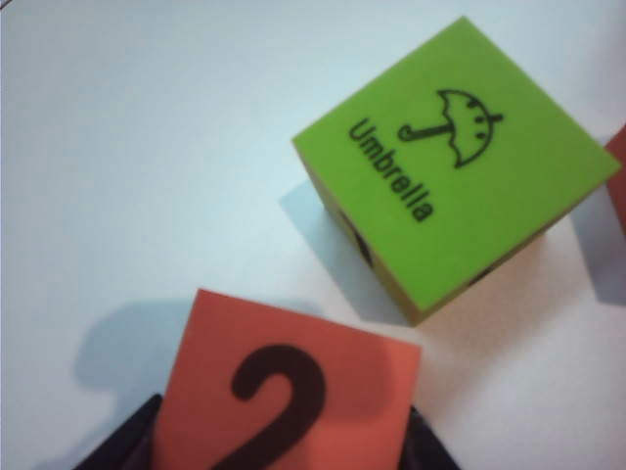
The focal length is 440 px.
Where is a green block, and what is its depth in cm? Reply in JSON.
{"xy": [448, 162], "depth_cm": 9.7}
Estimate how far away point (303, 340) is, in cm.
9.1
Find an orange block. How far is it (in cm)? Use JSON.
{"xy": [277, 389], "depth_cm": 8.9}
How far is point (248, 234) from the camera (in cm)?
15.3
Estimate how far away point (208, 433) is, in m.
0.089
